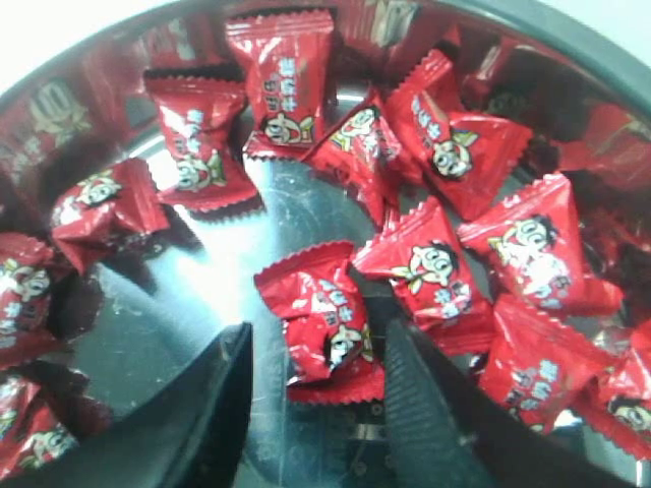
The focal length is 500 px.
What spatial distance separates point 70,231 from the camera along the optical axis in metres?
0.135

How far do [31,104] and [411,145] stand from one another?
0.336 feet

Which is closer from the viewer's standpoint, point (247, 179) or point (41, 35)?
point (247, 179)

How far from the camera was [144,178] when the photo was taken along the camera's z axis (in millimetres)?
151

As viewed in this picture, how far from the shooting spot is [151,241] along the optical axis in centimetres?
15.3

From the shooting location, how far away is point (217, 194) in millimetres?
147

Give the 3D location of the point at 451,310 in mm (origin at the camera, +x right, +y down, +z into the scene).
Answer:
(32, 22, 126)

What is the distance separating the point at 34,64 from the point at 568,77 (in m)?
0.131

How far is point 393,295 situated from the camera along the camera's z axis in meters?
0.143

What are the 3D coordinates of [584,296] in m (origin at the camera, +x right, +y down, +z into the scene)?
(0.062, 0.018, 0.121)

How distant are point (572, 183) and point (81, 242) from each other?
0.133 metres

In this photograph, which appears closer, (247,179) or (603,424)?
(603,424)

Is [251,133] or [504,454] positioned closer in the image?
[504,454]

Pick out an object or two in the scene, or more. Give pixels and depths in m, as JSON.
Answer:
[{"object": "red candies", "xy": [323, 328], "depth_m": 0.129}]

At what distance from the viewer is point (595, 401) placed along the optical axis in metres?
0.122

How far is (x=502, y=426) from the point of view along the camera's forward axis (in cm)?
7.5

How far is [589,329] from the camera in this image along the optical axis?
129mm

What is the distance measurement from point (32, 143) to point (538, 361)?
0.145 m
